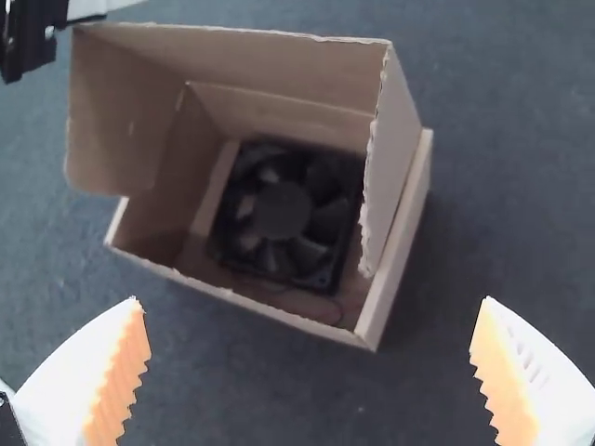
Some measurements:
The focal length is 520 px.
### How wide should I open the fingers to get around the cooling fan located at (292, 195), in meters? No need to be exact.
0.10 m.

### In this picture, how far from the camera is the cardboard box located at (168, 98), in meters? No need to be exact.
0.33 m.

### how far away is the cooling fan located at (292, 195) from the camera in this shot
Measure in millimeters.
357 mm.

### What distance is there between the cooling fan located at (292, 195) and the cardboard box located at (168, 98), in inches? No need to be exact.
4 in.

